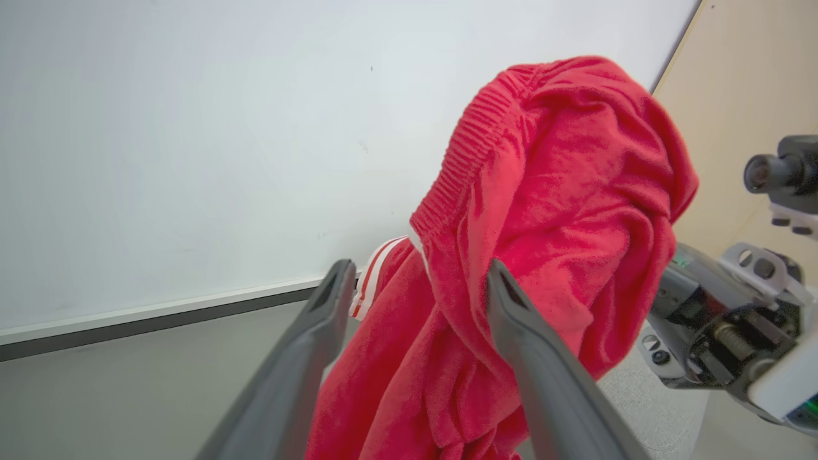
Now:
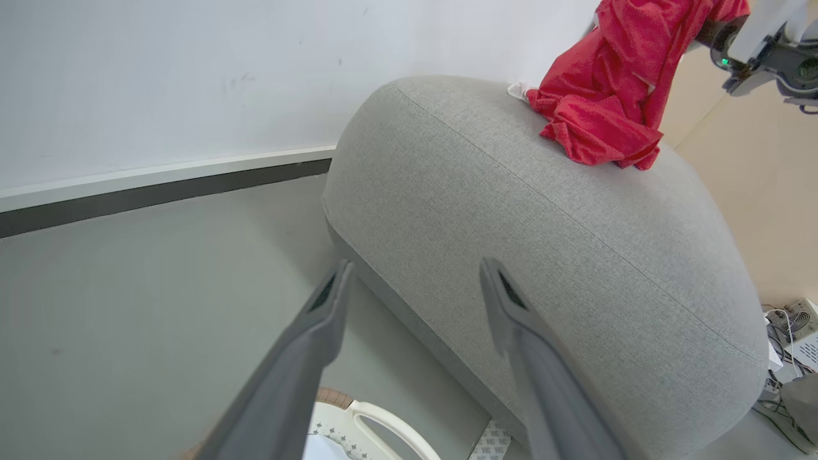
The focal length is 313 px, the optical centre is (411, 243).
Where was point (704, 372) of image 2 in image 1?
out of view
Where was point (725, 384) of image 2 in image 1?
out of view
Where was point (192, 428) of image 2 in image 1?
out of view
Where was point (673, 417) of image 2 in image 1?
out of view
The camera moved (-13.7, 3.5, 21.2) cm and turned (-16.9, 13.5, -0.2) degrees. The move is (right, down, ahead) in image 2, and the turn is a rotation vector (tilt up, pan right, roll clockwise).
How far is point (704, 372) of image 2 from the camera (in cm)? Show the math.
Match in image 1: out of view, so can't triangulate
Depth ≈ 26.6 cm
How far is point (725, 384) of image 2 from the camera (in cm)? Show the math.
Match in image 1: out of view, so can't triangulate
Depth ≈ 26.2 cm
